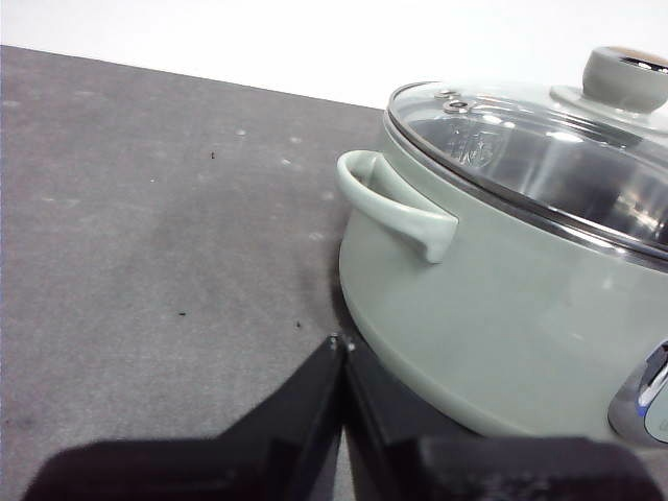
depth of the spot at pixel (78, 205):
38 centimetres
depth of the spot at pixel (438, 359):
25 centimetres
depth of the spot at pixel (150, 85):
64 centimetres
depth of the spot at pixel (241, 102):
66 centimetres
